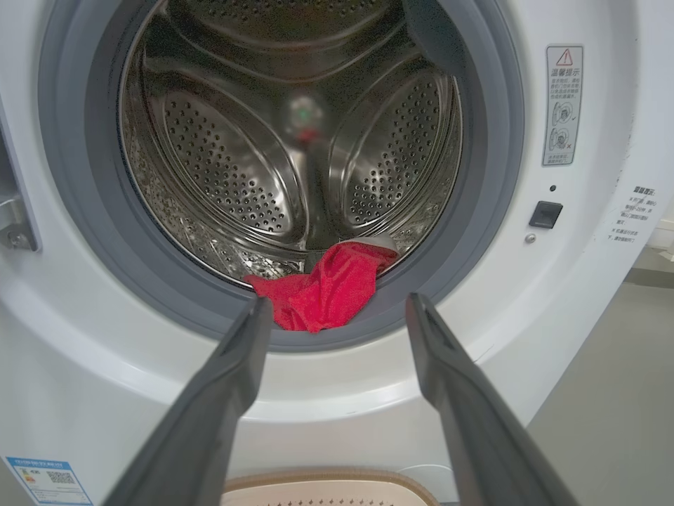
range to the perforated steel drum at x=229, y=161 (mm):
588
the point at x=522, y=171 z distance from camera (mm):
255
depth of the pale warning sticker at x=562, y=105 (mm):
231
